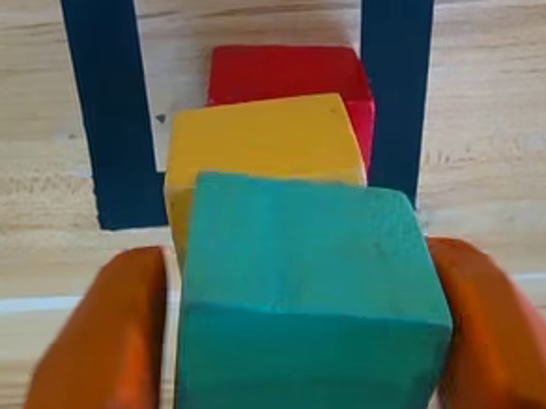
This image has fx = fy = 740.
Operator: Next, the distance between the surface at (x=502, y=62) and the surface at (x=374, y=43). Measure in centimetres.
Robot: 3.8 centimetres
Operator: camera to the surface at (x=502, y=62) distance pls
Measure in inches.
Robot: 8.5 inches
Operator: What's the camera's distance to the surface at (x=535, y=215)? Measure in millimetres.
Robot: 243 millimetres
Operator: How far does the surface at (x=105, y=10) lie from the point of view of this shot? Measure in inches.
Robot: 8.0 inches
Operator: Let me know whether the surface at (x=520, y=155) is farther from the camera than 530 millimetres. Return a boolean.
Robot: false
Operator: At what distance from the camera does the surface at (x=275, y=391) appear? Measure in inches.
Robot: 4.5 inches
